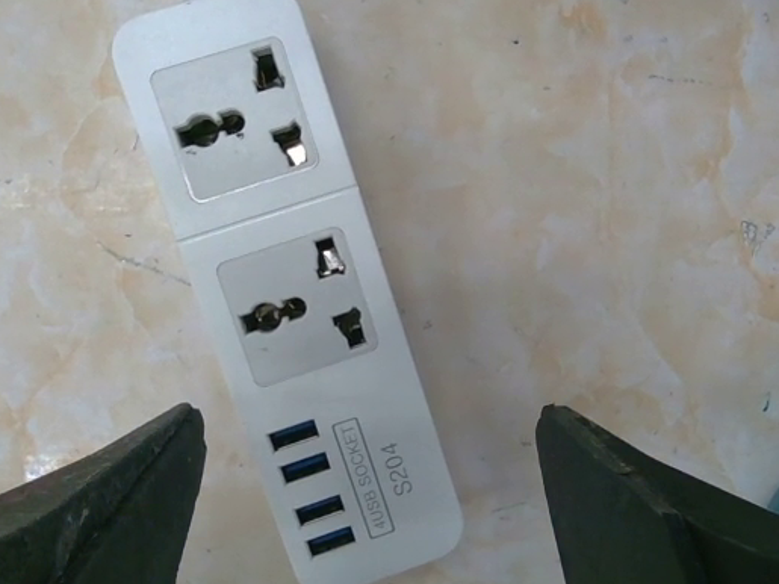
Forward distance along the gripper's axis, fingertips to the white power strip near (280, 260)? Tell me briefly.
4.1 cm along the approach axis.
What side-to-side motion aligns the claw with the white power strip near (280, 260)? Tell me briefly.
Approximately 2.5 cm left.
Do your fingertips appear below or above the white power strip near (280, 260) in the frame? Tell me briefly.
The fingertips appear below the white power strip near (280, 260) in the frame.
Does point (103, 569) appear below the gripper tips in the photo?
Yes.
